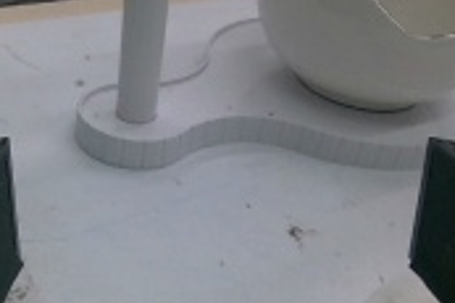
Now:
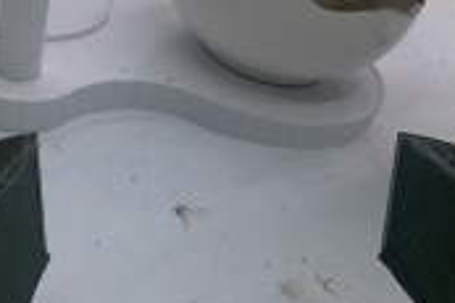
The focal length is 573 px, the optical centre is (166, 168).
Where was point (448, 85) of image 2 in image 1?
out of view
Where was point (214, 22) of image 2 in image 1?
[310, 57]
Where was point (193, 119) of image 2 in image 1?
[296, 148]
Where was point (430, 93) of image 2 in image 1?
out of view
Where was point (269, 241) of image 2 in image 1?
[381, 257]
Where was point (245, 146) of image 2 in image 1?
[349, 170]
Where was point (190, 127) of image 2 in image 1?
[294, 156]
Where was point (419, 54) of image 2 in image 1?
out of view
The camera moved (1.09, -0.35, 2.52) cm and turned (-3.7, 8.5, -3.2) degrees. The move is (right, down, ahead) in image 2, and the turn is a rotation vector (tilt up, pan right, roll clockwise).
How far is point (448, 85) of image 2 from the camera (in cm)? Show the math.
Match in image 1: out of view, so can't triangulate
Depth by eye ≈ 40.3 cm
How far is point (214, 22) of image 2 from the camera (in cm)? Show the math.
Match in image 1: (310, 57)
Lens distortion: small
Without the rotation = (310, 57) rotated by (3.7, -8.5, 3.2) degrees = (231, 27)
Parallax in x = 231 - 214 = 17 px
Pixels from centre = 231 - 166 = 65 px
Depth = (focal length × move right - pixels from centre × move ahead) / parallax = (573 × 1.09 - 65 × 2.52) / 17 = (624.57 - 163.8) / 17 = 460.77 / 17 = 27.1 cm
